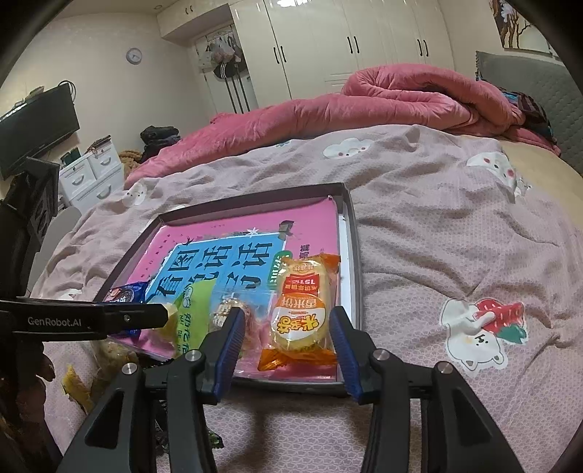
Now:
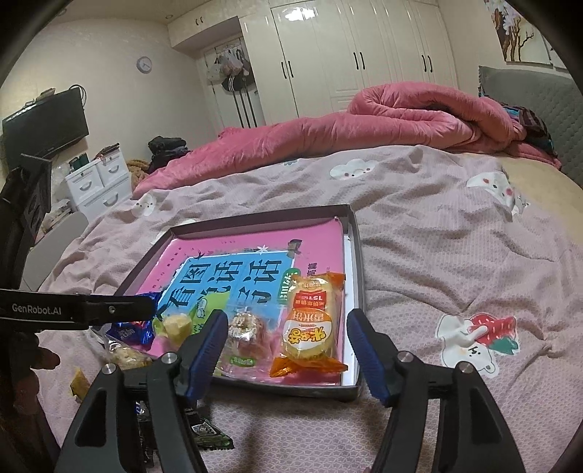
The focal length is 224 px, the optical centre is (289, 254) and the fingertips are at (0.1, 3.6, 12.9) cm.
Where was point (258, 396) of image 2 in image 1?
[246, 392]
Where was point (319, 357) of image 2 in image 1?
[311, 349]
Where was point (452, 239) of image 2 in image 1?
[454, 218]
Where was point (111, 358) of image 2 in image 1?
[96, 353]
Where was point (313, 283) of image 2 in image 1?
[305, 266]
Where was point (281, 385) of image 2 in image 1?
[269, 380]
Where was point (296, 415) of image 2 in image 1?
[288, 412]
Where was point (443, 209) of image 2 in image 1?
[444, 187]
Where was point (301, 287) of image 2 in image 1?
[291, 270]
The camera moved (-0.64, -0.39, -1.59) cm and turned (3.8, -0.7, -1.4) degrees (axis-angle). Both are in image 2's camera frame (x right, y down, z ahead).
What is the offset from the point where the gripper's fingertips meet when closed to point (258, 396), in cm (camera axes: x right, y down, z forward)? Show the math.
Match in image 1: (246, 392)
Lens distortion: too large to triangulate
Estimated depth ≈ 13.7 cm
Right of the camera ≈ -2.2 cm
Down from the camera ≈ 10.3 cm
Offset = (right, down, depth) - fingertips = (-2.2, 10.3, 13.7) - (0.1, 3.6, 12.9) = (-2.3, 6.7, 0.8) cm
Between the fingers? no
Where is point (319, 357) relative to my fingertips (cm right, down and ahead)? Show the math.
Match in image 1: (311, 349)
Lens distortion: too large to triangulate
Estimated depth ≈ 13.0 cm
Right of the camera ≈ 1.9 cm
Down from the camera ≈ 6.5 cm
Offset = (right, down, depth) - fingertips = (1.9, 6.5, 13.0) - (0.1, 3.6, 12.9) = (1.8, 2.9, 0.1) cm
Between the fingers? no
